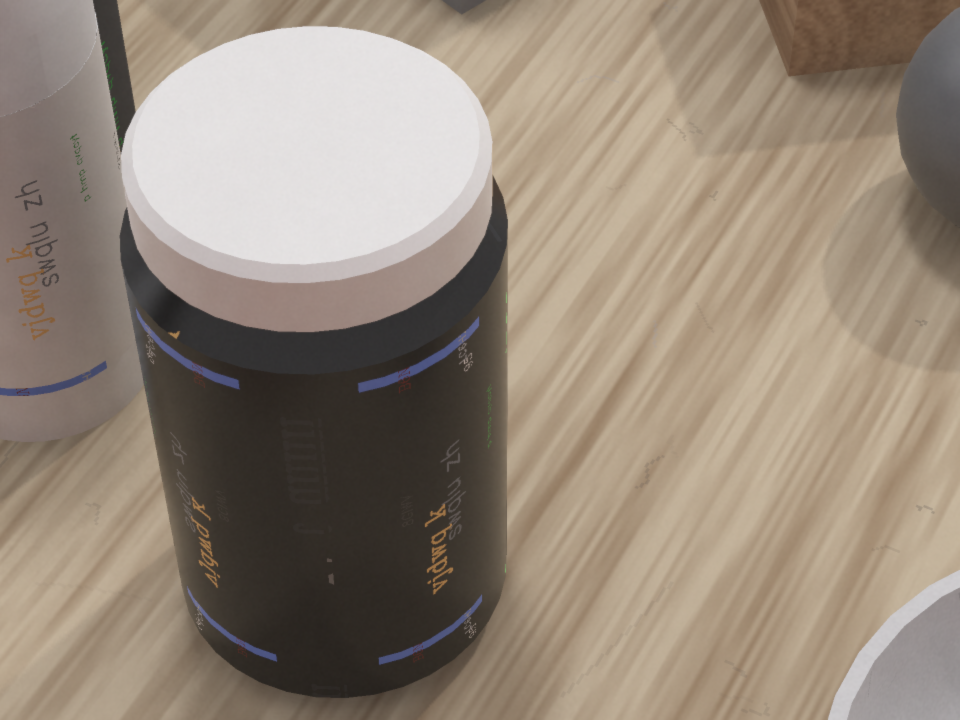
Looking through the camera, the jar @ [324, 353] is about 341 millimetres away.
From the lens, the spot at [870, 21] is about 526 millimetres away.
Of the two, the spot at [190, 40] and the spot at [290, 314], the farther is the spot at [190, 40].
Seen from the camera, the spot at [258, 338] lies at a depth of 342 millimetres.
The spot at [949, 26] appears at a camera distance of 473 millimetres.
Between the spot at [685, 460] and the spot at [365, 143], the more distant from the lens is the spot at [685, 460].
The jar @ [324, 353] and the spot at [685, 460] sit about 135 millimetres from each other.
